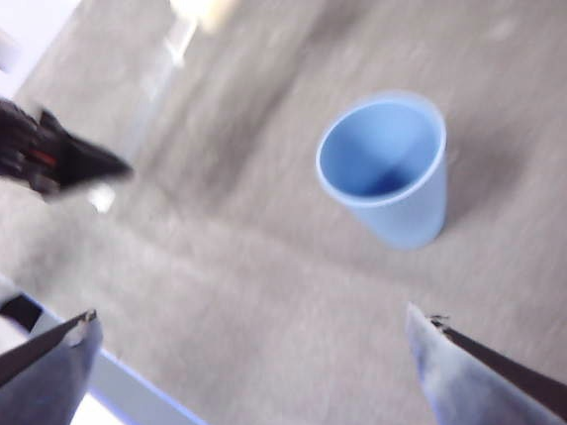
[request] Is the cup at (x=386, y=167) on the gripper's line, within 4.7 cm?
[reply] no
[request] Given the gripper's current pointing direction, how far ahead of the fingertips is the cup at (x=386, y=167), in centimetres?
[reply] about 23.2 cm
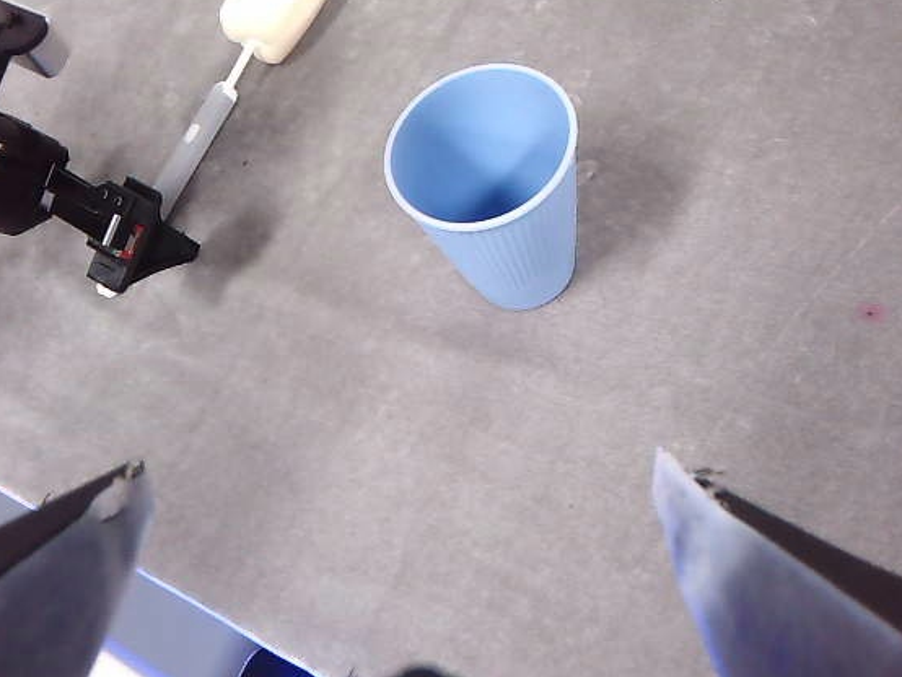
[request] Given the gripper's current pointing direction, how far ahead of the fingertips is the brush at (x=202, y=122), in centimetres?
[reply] about 40.8 cm
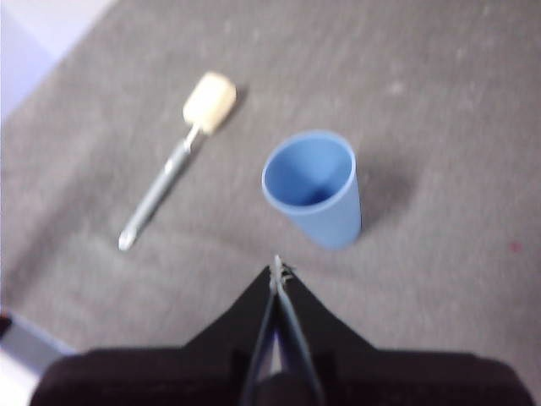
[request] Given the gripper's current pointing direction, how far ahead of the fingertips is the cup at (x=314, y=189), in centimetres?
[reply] about 25.2 cm
